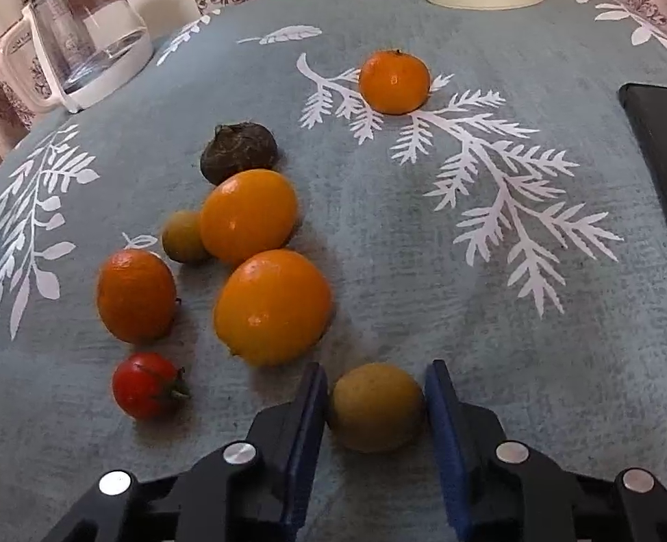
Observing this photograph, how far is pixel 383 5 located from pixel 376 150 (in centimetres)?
24.7

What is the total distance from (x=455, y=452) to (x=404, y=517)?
4.3cm

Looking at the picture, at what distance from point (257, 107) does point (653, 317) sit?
264 millimetres

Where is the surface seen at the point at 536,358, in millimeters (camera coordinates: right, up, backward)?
(64, -28, -121)

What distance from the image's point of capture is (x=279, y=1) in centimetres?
44.5

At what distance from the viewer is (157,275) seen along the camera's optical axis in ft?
0.545

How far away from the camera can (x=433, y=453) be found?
0.114 meters

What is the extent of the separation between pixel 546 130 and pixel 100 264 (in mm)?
259

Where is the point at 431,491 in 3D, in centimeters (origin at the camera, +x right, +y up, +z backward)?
(2.7, -6.4, -10.7)

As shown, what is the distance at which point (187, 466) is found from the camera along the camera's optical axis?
0.131 metres

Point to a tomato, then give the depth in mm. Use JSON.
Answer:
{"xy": [147, 384], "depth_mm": 139}

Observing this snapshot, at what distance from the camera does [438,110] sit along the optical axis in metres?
0.216

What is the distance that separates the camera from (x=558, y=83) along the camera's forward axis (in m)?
0.206

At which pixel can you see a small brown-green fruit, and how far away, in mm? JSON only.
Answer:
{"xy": [376, 407], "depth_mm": 108}

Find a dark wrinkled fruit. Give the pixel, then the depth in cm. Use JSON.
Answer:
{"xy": [240, 153], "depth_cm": 21.3}

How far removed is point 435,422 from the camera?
10.1 centimetres

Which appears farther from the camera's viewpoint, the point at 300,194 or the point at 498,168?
the point at 300,194

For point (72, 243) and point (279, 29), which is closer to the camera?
point (72, 243)

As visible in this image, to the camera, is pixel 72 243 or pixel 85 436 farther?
pixel 72 243

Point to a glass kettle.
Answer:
[85,33]

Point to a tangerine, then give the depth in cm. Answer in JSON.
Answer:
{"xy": [137, 295], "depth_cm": 15.8}

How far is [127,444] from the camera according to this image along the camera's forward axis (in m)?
0.143
